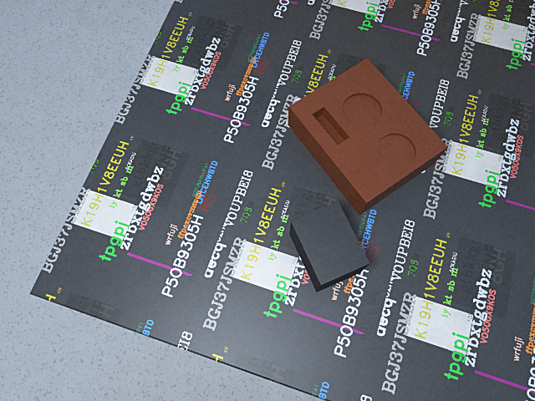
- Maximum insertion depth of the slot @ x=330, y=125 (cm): 2 cm
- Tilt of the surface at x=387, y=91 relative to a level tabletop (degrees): 0 deg
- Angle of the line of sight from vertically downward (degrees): 19 deg
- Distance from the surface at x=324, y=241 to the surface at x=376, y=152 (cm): 13 cm
